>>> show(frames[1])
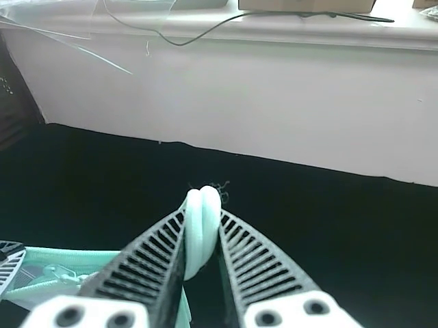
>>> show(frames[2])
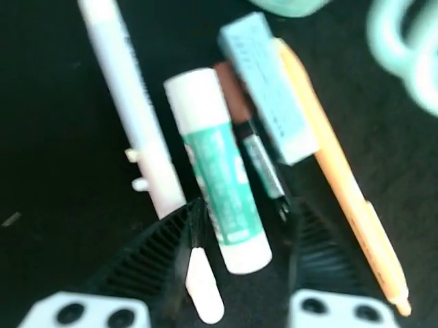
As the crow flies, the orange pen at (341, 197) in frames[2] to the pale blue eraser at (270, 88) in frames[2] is 0.066 m.
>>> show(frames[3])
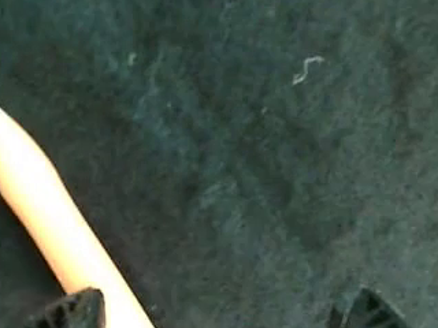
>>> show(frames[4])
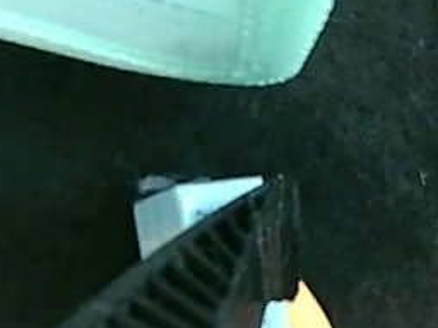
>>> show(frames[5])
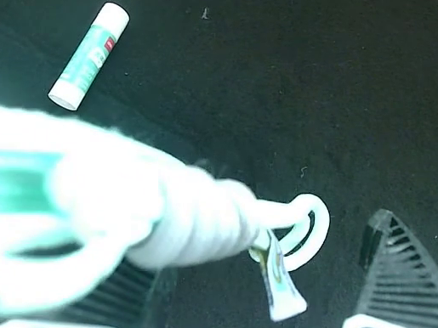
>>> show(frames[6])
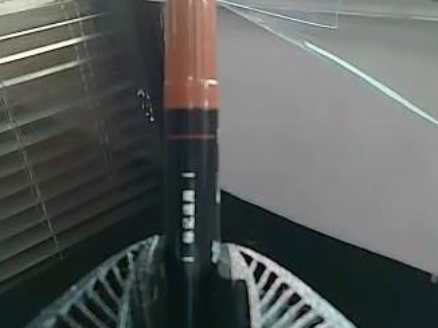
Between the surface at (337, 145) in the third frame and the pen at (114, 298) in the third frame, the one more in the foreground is the pen at (114, 298) in the third frame.
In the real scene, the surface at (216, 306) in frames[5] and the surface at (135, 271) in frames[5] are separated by 0.159 m, point to point.
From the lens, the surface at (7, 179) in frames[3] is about 0.128 m away.
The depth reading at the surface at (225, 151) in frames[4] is 0.152 m.
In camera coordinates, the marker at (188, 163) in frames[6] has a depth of 0.134 m.
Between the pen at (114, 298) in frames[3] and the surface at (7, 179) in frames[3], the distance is 0.035 m.
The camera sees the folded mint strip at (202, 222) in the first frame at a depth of 0.123 m.
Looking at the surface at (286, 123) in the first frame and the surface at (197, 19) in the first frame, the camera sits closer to the surface at (197, 19) in the first frame.
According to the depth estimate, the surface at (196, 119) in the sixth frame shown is 0.134 m from the camera.
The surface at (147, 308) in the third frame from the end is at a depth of 0.103 m.
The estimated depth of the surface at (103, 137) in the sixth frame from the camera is 0.735 m.
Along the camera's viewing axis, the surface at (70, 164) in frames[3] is 0.138 m out.
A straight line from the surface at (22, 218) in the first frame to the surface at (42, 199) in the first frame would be 0.053 m long.
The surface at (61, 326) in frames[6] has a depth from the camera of 0.101 m.
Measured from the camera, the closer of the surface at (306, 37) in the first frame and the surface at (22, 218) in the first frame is the surface at (306, 37) in the first frame.
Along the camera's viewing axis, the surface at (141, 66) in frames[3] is 0.142 m out.
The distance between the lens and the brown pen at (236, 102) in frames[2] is 0.144 m.
